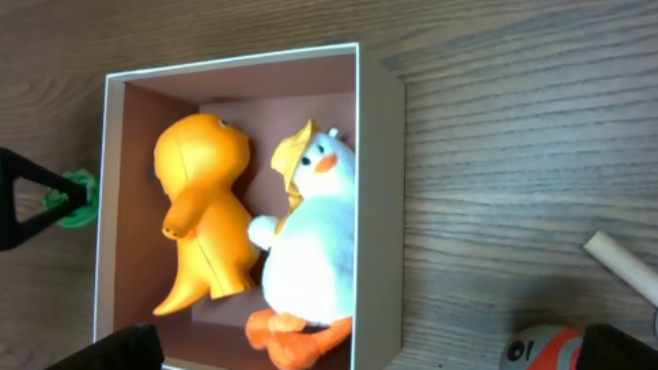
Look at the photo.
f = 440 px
From the look of it, point [382, 180] is 270 mm from the camera.
Going straight from point [408, 250] to point [303, 305] covers 88 mm.
Comparing point [52, 350] with point [303, 305], the nearer to the camera is point [303, 305].
The image puts point [481, 357] at a depth of 283 mm.
A straight line from point [484, 140] to point [52, 350] would be 464 mm long.
